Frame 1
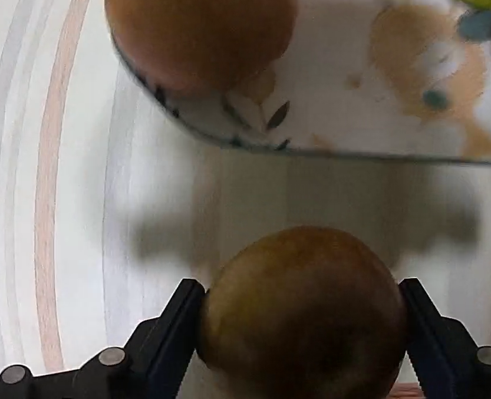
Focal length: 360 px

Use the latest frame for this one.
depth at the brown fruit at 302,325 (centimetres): 7.8
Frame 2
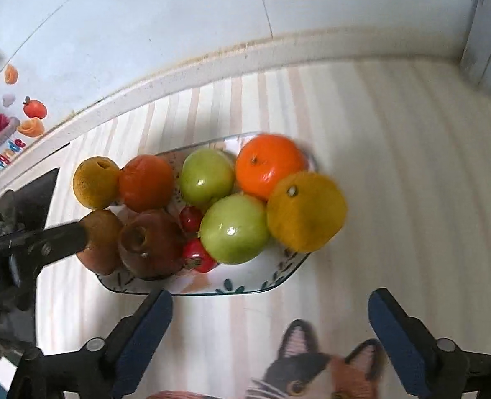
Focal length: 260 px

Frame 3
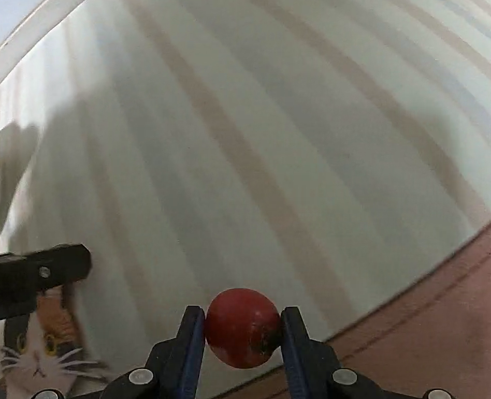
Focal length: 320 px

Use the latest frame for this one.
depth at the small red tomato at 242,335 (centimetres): 9.6
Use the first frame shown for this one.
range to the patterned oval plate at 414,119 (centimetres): 13.7
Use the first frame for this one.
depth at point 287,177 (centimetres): 15.0
